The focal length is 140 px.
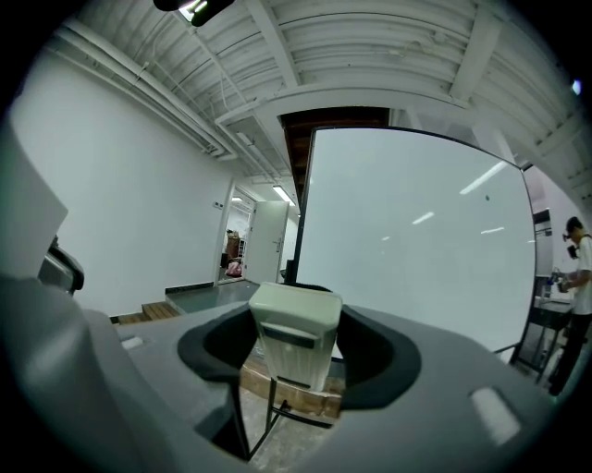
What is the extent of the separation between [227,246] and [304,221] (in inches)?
166.15

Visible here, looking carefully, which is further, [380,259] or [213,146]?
[213,146]

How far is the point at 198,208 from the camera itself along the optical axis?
1.933 m

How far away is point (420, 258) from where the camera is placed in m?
0.340

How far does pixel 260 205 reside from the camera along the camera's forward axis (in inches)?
134.58

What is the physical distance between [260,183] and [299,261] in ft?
10.081

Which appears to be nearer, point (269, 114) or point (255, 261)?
point (269, 114)

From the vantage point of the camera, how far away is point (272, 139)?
5.741 feet

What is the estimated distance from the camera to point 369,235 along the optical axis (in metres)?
0.401

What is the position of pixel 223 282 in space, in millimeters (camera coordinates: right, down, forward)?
(-1541, 967, 2631)

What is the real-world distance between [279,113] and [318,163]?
1.407 meters

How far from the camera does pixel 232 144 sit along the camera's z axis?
190.6cm

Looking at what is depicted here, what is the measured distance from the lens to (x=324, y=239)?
1.454ft

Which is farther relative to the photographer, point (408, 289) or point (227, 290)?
point (227, 290)

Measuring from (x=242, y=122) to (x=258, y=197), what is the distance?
1992mm

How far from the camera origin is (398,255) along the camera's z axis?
1.196ft

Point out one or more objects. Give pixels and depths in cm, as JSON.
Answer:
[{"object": "eraser", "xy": [294, 337], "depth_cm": 7.0}, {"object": "whiteboard", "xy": [416, 241], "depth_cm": 35.1}]

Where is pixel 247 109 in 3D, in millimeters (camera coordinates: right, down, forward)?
(-544, -1378, 1161)
